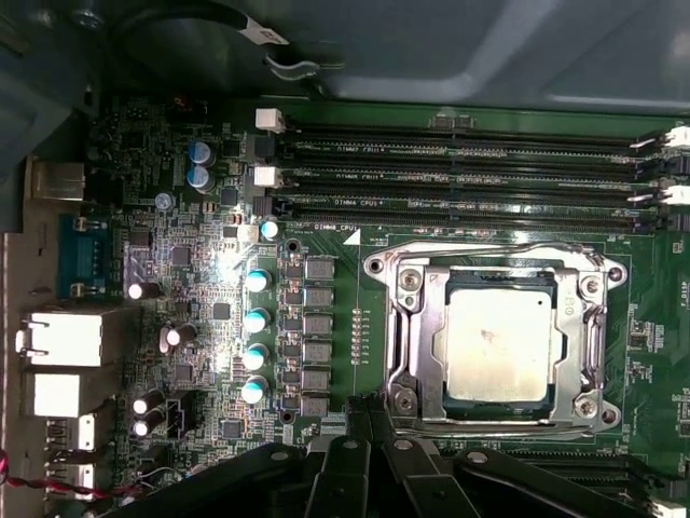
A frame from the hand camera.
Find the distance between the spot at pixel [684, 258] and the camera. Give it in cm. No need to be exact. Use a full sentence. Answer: The depth of the spot at pixel [684, 258] is 17 cm.
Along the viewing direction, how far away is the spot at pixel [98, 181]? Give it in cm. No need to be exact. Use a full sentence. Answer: The distance between the camera and the spot at pixel [98, 181] comes out to 15 cm.
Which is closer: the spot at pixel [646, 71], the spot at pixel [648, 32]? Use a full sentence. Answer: Looking at the spot at pixel [646, 71] and the spot at pixel [648, 32], what sits nearer the lens is the spot at pixel [648, 32].
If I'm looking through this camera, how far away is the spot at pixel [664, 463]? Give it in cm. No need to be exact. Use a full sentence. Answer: The spot at pixel [664, 463] appears at a camera distance of 17 cm.
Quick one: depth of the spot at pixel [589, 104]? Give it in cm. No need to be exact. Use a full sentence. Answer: The distance between the lens and the spot at pixel [589, 104] is 16 cm.
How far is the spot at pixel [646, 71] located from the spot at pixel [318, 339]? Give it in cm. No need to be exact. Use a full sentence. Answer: A straight line from the spot at pixel [646, 71] to the spot at pixel [318, 339] would be 14 cm long.
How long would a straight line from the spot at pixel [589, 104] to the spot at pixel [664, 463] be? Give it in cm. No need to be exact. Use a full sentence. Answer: The real-world distance between the spot at pixel [589, 104] and the spot at pixel [664, 463] is approximately 14 cm.
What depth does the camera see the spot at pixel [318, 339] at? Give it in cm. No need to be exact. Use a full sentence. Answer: The spot at pixel [318, 339] appears at a camera distance of 16 cm.
